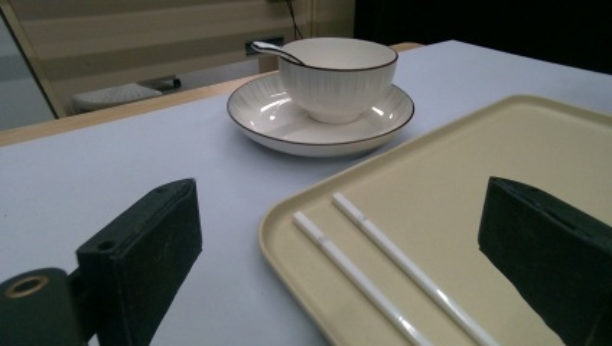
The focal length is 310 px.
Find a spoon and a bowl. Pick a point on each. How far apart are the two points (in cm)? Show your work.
Spoon: pixel (264, 46), depth: about 25.4 cm
Bowl: pixel (334, 85), depth: about 26.0 cm
Gap across the image: about 6.4 cm
Depth gap = 26.0 - 25.4 = 0.6 cm
Straight-line distance = sqrt(gap across the image^2 + depth gap^2) = sqrt(6.4^2 + 0.6^2) = 6.4 cm
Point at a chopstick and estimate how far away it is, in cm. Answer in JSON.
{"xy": [449, 306], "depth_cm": 15.9}
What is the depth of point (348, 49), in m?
0.339
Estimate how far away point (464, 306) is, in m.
0.162
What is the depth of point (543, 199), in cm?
7.8
